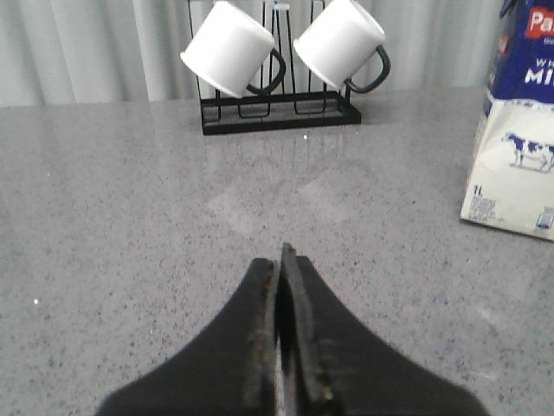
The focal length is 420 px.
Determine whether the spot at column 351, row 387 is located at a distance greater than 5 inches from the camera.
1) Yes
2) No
2)
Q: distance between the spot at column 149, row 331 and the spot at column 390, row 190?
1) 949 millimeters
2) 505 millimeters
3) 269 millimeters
3)
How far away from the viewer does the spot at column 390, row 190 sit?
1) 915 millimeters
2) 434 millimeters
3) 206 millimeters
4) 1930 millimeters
2)
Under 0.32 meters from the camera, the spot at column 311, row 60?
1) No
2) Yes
1)
